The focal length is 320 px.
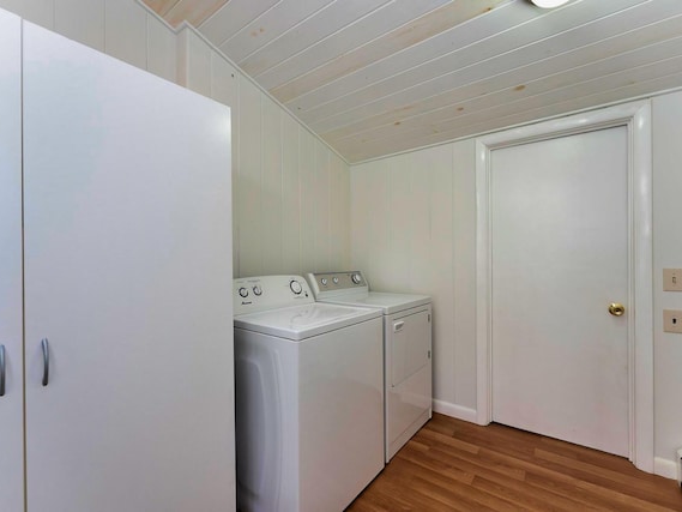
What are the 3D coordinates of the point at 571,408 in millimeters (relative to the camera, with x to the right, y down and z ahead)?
(1382, 913, 1969)

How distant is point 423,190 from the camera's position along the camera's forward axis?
7.91 feet

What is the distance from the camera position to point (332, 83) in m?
1.86

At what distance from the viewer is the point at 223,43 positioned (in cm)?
168

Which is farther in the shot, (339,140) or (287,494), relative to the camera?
(339,140)

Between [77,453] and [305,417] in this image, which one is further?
[305,417]

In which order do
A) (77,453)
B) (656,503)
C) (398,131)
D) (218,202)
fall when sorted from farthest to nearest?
(398,131), (656,503), (218,202), (77,453)

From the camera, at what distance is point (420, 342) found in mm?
2132

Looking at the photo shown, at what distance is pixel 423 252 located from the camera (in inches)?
95.0

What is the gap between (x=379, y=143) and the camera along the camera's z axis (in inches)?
94.6

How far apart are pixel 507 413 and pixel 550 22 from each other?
2.19m

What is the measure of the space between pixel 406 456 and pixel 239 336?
1227mm

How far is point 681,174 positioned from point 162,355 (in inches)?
95.7

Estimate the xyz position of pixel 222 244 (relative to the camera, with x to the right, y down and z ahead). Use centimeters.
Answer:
(-45, -5, 122)

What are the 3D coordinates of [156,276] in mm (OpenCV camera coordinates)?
(-593, 65, 1037)

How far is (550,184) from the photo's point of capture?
2.02 metres

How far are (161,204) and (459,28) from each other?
1440 millimetres

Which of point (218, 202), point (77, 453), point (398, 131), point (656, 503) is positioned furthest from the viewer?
point (398, 131)

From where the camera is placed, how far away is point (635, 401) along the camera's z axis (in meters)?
1.75

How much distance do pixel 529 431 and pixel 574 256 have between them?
115 centimetres

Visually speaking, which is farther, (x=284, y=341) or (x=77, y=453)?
(x=284, y=341)

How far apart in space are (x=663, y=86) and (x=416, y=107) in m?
1.18

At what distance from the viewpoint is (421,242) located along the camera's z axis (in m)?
2.42
